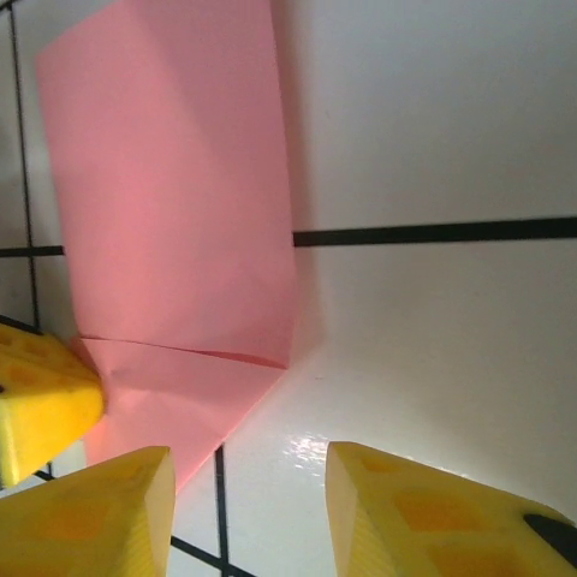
[request] Please estimate how far the paper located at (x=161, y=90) lies ahead of the gripper tips along its pointing axis. No need to be exact. Answer in a sentence.
[reply] It's 3 inches.
[request] Side offset from my fingertips to the paper? No need to be exact. Tell me briefly.
[reply] 1 inch left, roughly.
[request] Camera frame question: should the TCP go up or down to point at the paper? Answer in a sentence.
[reply] Shift up, then it points at the paper.
